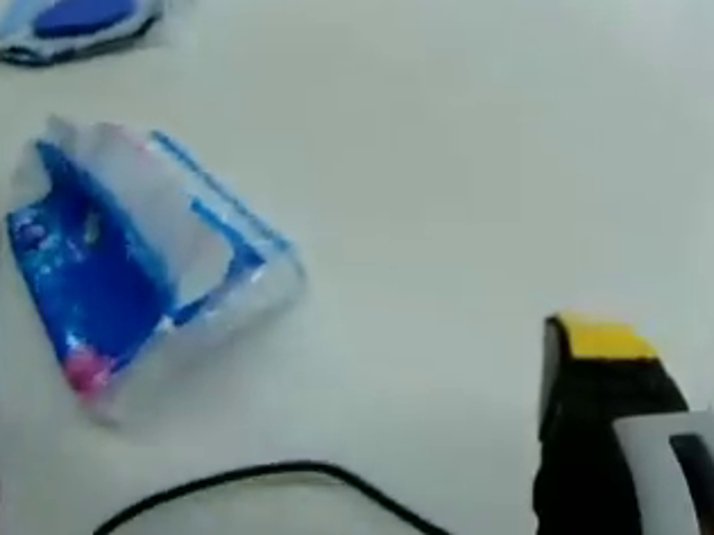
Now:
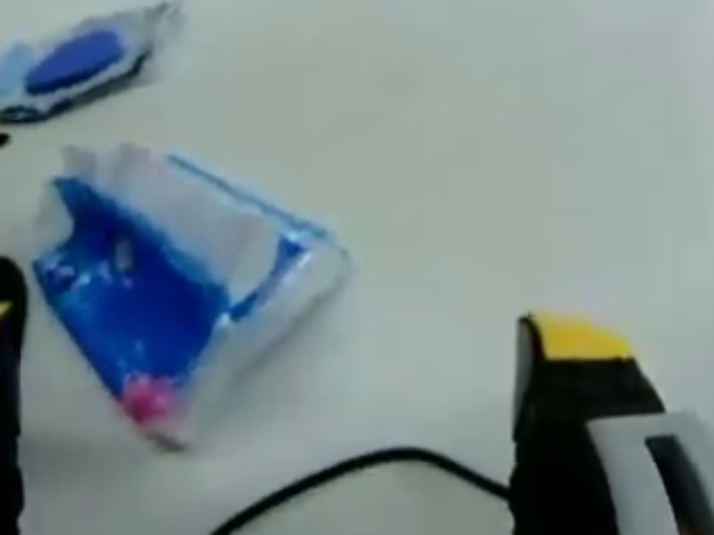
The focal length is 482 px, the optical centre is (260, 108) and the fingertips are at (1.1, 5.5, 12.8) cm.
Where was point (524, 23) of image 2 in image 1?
[543, 57]
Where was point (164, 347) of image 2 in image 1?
[113, 328]
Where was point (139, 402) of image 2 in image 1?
[81, 374]
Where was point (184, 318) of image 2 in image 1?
[137, 304]
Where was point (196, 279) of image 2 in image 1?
[150, 272]
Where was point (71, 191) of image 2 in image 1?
[50, 157]
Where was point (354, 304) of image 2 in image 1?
[301, 320]
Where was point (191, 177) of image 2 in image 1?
[171, 161]
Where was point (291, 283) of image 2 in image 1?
[239, 296]
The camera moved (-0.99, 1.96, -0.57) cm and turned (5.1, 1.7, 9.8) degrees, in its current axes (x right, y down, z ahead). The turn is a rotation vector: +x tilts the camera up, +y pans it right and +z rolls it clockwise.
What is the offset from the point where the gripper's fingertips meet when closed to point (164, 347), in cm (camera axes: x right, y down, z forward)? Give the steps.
Match in image 1: (113, 328)
Lens distortion: large, but it mostly cancels out here
Corrected for the turn = (113, 328) rotated by (-5.1, -1.7, -9.8) degrees = (135, 409)
Disparity in y = 409 − 347 = 62 px
Pixels from centre = 409 − 108 = 301 px
Depth = (focal length × move down − pixels from centre × move ahead) / disparity = (482 × 1.96 − 301 × (-0.57)) / 62 = (944.72 − (-171.57)) / 62 = 1116.29 / 62 = 18.0 cm
Right of the camera ≈ -4.0 cm
Down from the camera ≈ 10.0 cm
Offset = (right, down, depth) − fingertips = (-4.0, 10.0, 18.0) − (1.1, 5.5, 12.8) = (-5.1, 4.5, 5.2) cm
Between the fingers? no
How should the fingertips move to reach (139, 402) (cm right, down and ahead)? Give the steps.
Match in image 1: (81, 374)
Lens distortion: too large to triangulate
Estimated depth ≈ 15.4 cm
Right of the camera ≈ -4.6 cm
Down from the camera ≈ 11.2 cm
Offset = (right, down, depth) − fingertips = (-4.6, 11.2, 15.4) − (1.1, 5.5, 12.8) = (-5.7, 5.7, 2.6) cm
Between the fingers? no
